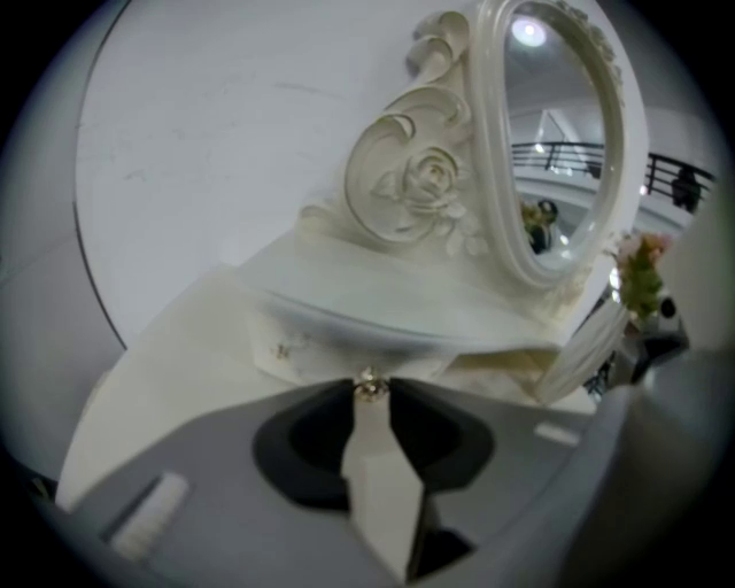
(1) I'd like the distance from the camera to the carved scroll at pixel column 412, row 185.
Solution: around 14.7 centimeters
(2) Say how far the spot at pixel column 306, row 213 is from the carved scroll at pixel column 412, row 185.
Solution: around 11.1 centimeters
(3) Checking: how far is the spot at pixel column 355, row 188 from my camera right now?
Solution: around 15.3 centimeters
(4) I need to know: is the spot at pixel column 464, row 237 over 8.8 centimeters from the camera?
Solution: yes
